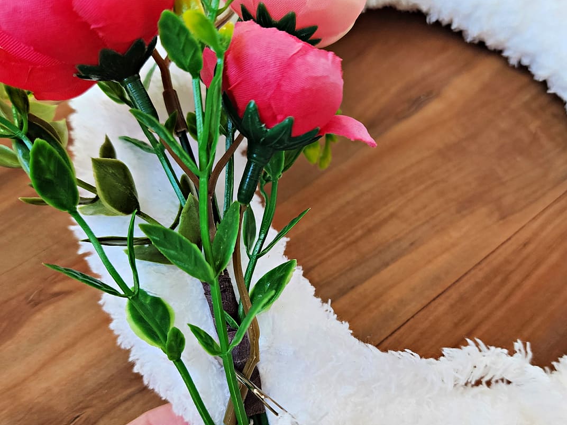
**Question:** I'd like to know the width of the green stem seen at 261,235. (Unit: millimeters) No need to be exact.
**Answer:** Roughly 2 mm.

**Question:** Give an estimate of the distance between the green leaf seen at 132,253 and the brown stem seen at 250,330. (Unit: millimeters) No need to be exact.
**Answer:** Roughly 47 mm.

**Question:** Could you tell me how long the green leaf seen at 132,253 is in the real world? (Unit: millimeters) No need to be exact.
**Answer:** Roughly 19 mm.

**Question:** I'm trying to tell which is farther from the camera, the brown stem seen at 250,330 or the deep pink peony seen at 285,81.
**Answer:** The brown stem.

**Question:** How long is the green sepal seen at 280,23 from one end to the other? (Unit: millimeters) No need to be exact.
**Answer:** Roughly 21 mm.

**Question:** Depth estimate for the green sepal seen at 280,23, please. (Unit: millimeters) No need to be exact.
**Answer:** Roughly 166 mm.

